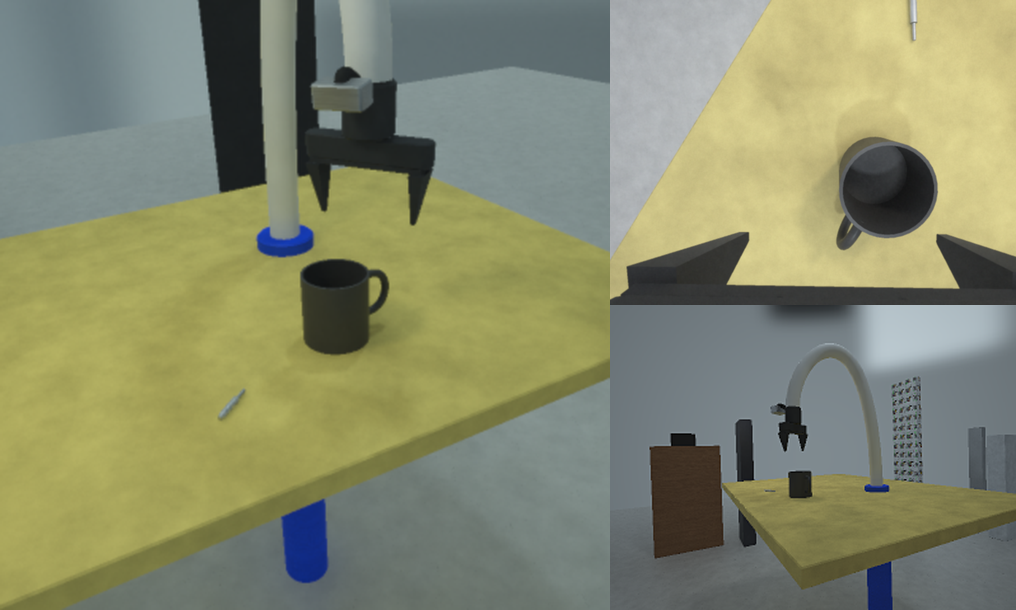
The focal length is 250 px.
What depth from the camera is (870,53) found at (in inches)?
10.61

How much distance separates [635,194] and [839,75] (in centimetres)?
119.0

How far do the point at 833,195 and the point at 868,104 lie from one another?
112 mm

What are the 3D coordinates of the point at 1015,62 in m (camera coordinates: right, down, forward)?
(0.221, -0.098, 0.253)

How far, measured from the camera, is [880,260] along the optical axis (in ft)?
0.963

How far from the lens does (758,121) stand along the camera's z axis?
0.954 ft

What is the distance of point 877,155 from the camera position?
0.907ft

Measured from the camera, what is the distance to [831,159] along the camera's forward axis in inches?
11.28

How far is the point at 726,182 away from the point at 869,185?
16.6 cm

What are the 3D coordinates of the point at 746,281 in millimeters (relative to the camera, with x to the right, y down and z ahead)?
(-79, 156, 314)

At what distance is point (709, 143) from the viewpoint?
0.982 ft

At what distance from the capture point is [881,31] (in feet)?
0.872

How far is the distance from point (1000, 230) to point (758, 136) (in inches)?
11.89

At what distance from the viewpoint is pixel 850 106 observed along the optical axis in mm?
278

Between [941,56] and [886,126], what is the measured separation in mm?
96

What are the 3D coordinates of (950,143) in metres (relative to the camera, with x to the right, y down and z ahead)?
(0.157, -0.011, 0.270)

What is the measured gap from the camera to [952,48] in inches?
10.21
